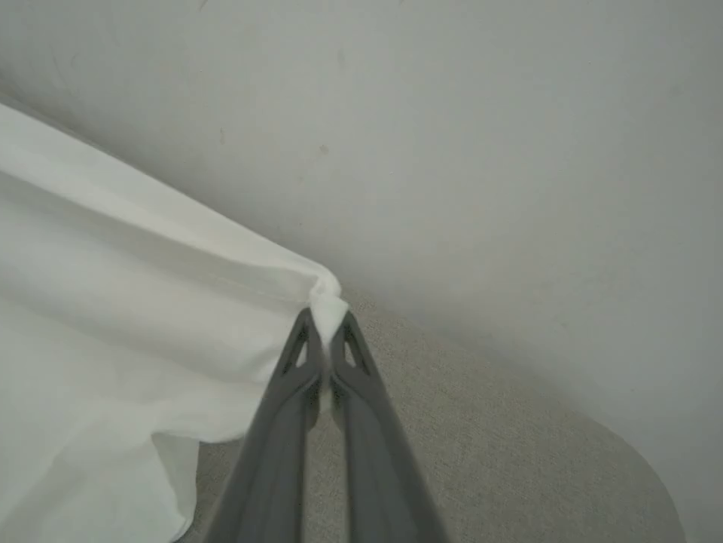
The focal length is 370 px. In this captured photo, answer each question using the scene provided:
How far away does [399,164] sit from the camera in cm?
37.3

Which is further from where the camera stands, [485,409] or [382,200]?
[382,200]

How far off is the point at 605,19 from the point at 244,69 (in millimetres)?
294

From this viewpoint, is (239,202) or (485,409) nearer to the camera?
(485,409)

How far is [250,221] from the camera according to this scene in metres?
0.469

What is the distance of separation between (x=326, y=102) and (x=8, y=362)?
321mm

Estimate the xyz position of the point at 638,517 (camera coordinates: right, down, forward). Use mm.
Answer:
(197, 174, 259)

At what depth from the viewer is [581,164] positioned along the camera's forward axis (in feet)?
1.073

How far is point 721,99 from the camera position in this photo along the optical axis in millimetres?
276

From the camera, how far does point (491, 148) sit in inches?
13.42

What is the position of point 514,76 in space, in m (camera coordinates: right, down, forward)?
(0.117, -0.149, 0.307)

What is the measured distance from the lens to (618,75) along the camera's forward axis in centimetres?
28.8

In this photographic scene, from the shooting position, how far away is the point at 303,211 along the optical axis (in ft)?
1.434

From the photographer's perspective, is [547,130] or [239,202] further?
[239,202]

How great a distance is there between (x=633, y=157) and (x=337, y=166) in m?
0.253

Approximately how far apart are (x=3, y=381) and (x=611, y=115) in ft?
1.496

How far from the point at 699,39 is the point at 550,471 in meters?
0.310

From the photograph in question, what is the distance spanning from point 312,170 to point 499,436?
1.002 ft

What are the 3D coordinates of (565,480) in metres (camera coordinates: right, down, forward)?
(0.147, 0.150, 0.266)

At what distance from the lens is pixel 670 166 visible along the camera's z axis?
0.309 metres

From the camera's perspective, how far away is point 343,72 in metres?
0.341
